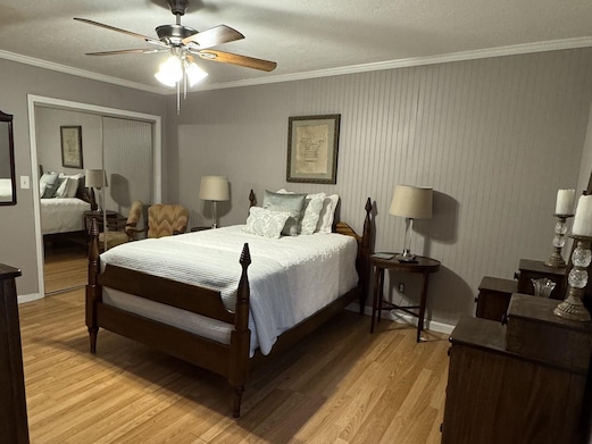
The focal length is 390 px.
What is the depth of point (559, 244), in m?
2.396
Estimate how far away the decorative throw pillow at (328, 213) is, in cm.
395.3
